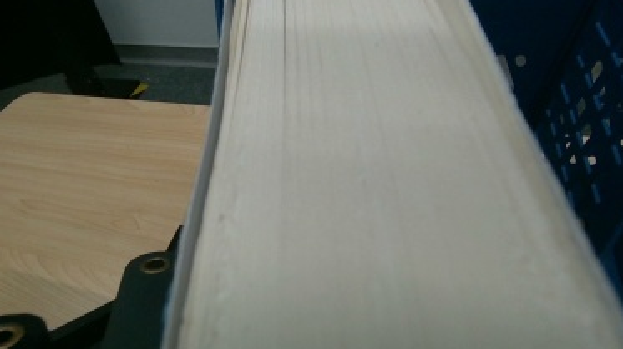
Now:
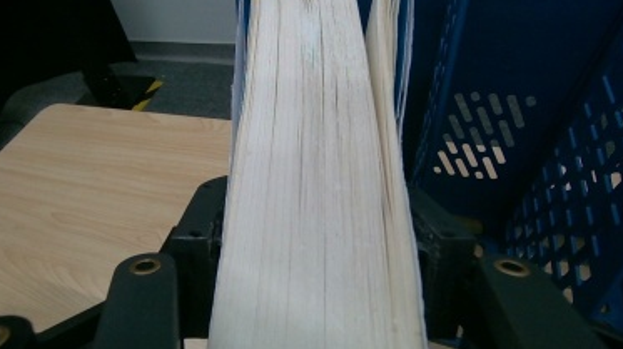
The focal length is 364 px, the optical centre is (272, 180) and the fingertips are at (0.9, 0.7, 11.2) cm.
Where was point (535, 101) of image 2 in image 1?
[525, 60]
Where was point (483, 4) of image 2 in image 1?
out of view
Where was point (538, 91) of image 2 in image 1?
[529, 47]
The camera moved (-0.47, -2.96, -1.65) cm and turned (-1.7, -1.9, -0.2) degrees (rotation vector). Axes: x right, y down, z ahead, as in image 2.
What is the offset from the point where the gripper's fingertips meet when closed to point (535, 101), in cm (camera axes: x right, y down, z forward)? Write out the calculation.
Same point in image 1: (525, 60)
Lens distortion: small
Without the rotation = (525, 60) rotated by (1.7, 1.9, 0.2) degrees = (547, 46)
Shift in y = 46 − 101 = -55 px
Pixels from centre = 46 − 180 = -134 px
Depth = (focal length × move down − pixels from centre × move ahead) / shift = (364 × (-2.96) − (-134) × (-1.65)) / (-55) = (-1077.44 − 221.1) / (-55) = -1298.54 / (-55) = 23.6 cm
Right of the camera ≈ 17.2 cm
Down from the camera ≈ -5.2 cm
From the fingertips = (right, down, depth) − fingertips = (17.2, -5.2, 23.6) − (0.9, 0.7, 11.2) = (16.3, -5.9, 12.4) cm
Would closing now pinch that exact spot? no
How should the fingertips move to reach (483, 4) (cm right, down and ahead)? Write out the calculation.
Same point in image 1: out of view, so can't triangulate
Estimated depth ≈ 19.8 cm
Right of the camera ≈ 11.6 cm
Down from the camera ≈ -9.7 cm
From the fingertips = (right, down, depth) − fingertips = (11.6, -9.7, 19.8) − (0.9, 0.7, 11.2) = (10.7, -10.4, 8.6) cm
Would closing now pinch that exact spot? no
